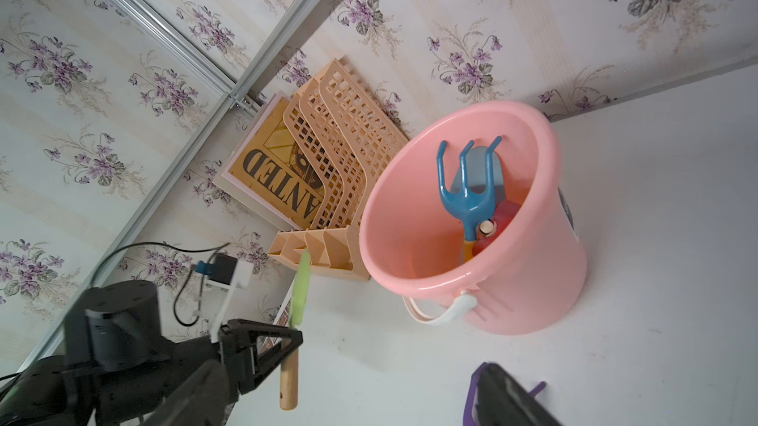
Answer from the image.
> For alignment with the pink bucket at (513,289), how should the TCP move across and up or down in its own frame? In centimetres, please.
Move the gripper 14.9 cm right and 9.5 cm down.
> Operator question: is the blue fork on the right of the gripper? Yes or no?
Yes.
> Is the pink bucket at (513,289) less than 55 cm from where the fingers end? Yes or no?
Yes.
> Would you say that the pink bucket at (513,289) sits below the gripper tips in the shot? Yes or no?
No.
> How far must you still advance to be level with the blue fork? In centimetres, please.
26.6 cm along the approach axis.
